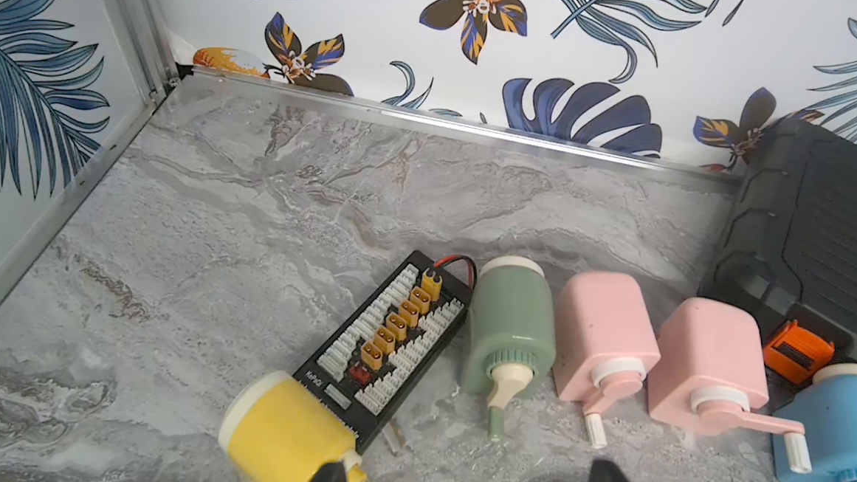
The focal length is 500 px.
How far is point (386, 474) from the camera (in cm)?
32.8
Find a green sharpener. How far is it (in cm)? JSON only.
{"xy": [508, 337], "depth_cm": 31.1}
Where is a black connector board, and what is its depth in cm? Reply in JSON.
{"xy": [393, 328], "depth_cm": 36.5}
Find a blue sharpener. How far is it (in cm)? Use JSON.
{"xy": [852, 443], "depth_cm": 31.4}
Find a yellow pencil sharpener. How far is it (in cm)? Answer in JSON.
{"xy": [284, 427], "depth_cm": 25.8}
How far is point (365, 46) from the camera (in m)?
0.551
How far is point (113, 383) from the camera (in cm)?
33.7
